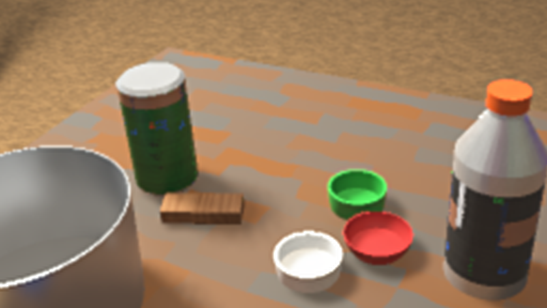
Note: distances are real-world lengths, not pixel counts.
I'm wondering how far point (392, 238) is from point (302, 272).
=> 9.1 cm
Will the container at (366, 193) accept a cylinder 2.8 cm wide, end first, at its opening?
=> yep
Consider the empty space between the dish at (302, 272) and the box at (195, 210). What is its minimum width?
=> 6.2 cm
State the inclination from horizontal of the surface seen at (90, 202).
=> 87 deg
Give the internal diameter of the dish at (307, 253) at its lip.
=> 5.3 cm
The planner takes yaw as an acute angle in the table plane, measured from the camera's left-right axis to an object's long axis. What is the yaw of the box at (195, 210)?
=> 5 deg
